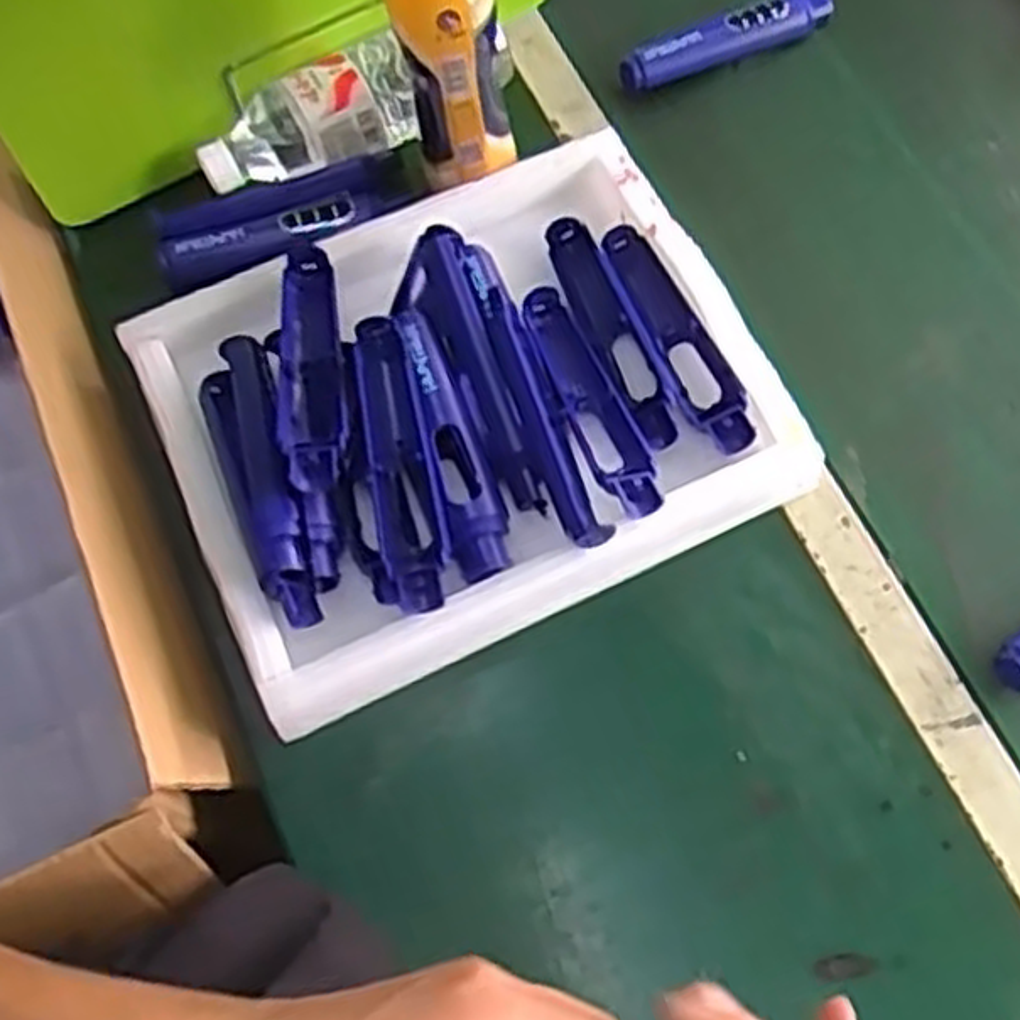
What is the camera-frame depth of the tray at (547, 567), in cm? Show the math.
Opposite edges: (195, 537), (722, 282)
Real size across the view ≈ 36.1 cm
Size in the image = √((722 − 195)² + (537 − 282)²) = 585 px
Focal length ≈ 1170 px
Depth = focal length × real size ÷ size in the image = 1170 × 36.1 ÷ 585 = 72.2 cm
